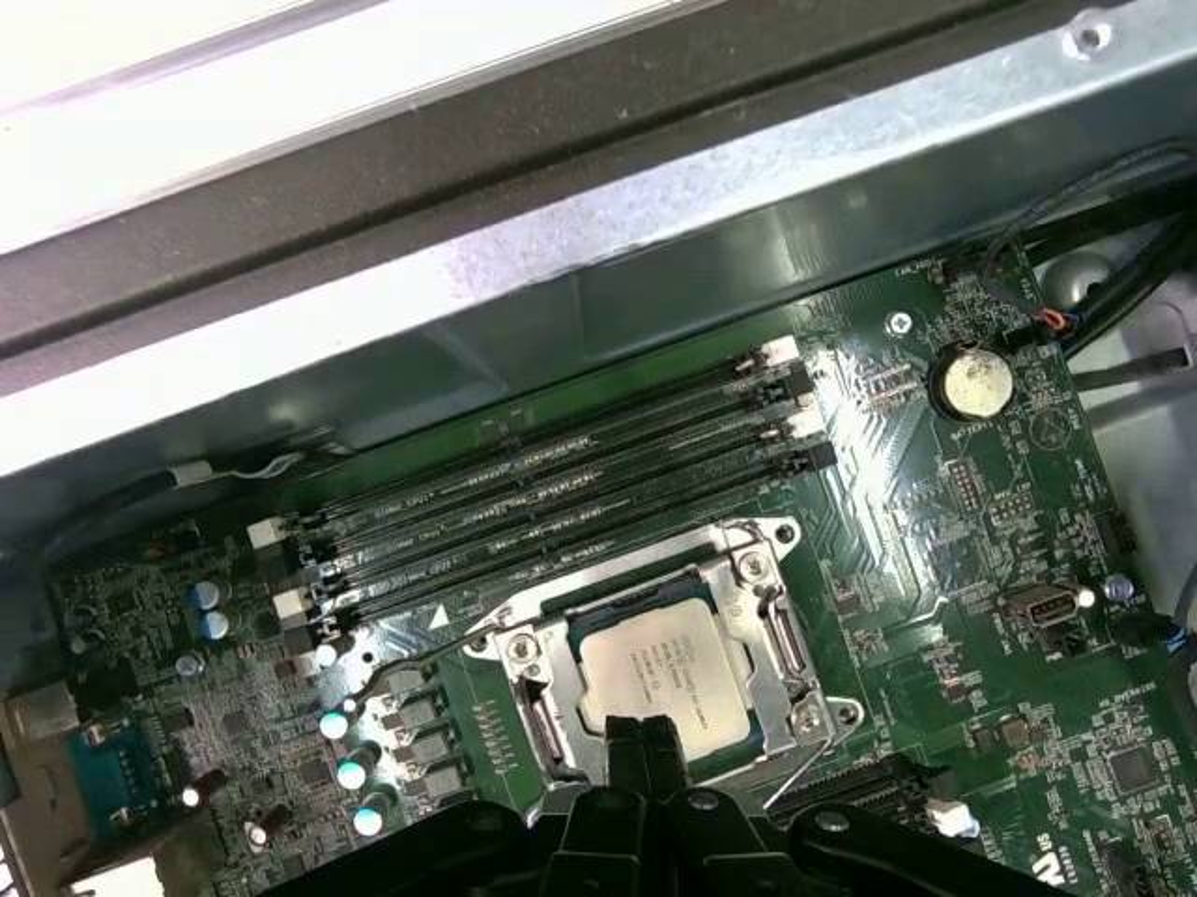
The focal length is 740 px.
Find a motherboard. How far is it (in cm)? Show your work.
Position in the image: (820, 531)
Endpoints: (55, 574), (1134, 572)
Size in the image = sqrt((1134 - 55)**2 + (574 - 572)**2) = 1079 px
True size ~ 31.6 cm
Depth = focal length * true size / size in the image = 740 * 31.6 / 1079 = 21.7 cm
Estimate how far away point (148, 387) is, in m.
0.066
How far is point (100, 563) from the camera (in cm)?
21.4
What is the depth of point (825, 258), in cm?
18.1
